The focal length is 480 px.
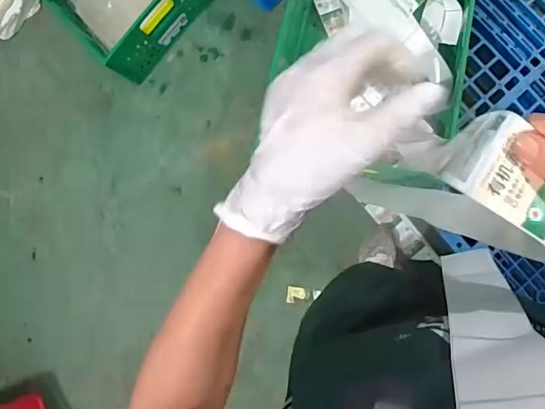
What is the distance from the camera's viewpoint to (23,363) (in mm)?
1444

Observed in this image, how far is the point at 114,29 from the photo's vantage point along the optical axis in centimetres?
141.0

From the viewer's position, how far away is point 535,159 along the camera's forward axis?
0.817 ft

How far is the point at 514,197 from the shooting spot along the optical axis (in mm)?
255

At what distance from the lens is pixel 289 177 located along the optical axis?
0.275 meters

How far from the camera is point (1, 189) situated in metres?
1.488

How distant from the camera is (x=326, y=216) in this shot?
1225 millimetres

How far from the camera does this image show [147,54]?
1311mm

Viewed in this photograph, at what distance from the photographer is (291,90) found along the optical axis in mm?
274
